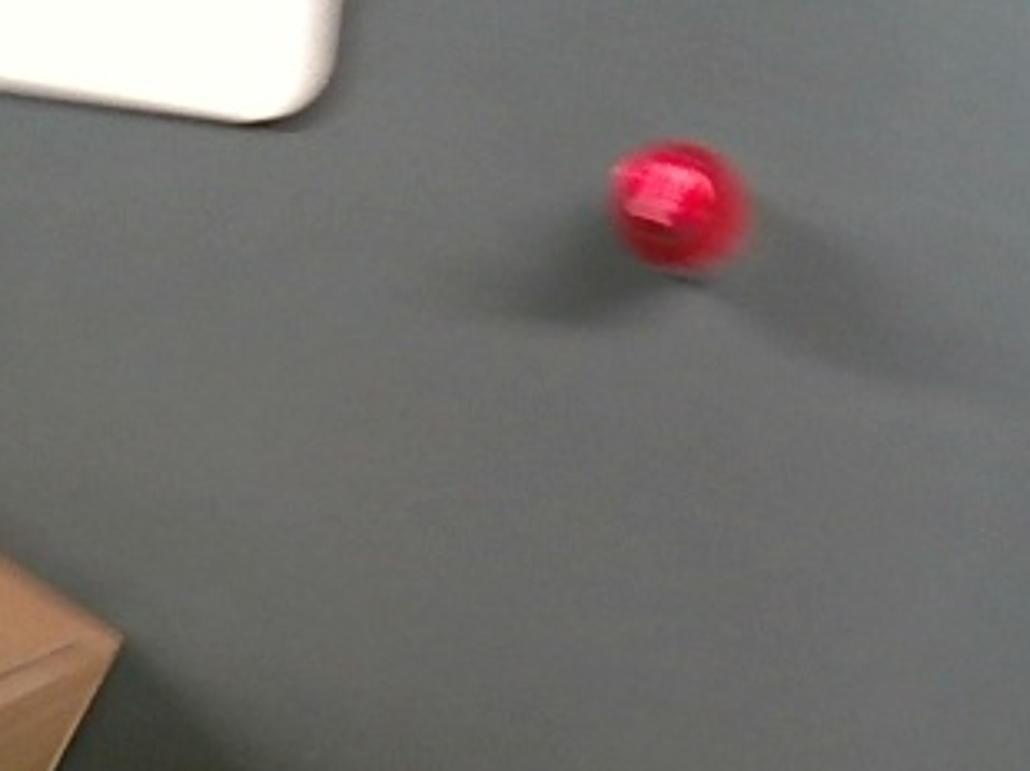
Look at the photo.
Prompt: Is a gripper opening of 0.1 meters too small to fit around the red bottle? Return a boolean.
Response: false

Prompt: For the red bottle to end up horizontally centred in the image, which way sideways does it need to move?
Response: left

